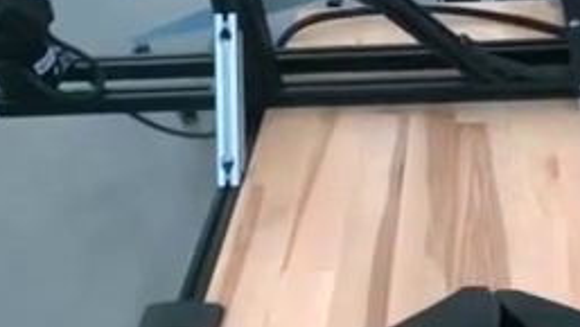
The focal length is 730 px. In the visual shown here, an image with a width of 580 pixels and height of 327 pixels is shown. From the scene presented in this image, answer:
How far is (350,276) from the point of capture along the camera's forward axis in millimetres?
564

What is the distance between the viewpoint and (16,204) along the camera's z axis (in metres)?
2.106

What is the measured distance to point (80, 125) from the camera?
2.323m

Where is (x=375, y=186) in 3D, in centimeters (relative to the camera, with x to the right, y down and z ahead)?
(7.6, 2.0, 63.3)

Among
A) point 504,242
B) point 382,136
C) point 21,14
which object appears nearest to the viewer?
point 504,242

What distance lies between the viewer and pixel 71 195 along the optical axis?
2.085 meters

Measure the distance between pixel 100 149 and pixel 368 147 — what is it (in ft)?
5.400

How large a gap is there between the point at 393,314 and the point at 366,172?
158 mm

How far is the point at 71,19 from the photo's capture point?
9.244 ft

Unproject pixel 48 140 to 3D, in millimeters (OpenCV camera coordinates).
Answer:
(-681, -61, 2291)

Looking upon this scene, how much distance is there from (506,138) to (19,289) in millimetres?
1507

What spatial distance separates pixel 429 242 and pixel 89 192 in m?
1.633

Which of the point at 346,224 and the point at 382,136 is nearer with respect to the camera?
the point at 346,224

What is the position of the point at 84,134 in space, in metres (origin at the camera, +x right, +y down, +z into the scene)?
(-0.581, -0.082, 2.286)

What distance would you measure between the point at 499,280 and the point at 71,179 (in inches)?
69.62

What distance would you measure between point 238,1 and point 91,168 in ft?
5.176

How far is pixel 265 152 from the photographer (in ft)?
2.290

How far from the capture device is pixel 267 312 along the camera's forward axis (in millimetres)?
556

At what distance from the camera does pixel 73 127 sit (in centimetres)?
231.9

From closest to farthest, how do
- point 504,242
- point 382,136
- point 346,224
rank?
1. point 504,242
2. point 346,224
3. point 382,136

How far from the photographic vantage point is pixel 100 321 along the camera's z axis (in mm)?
1734
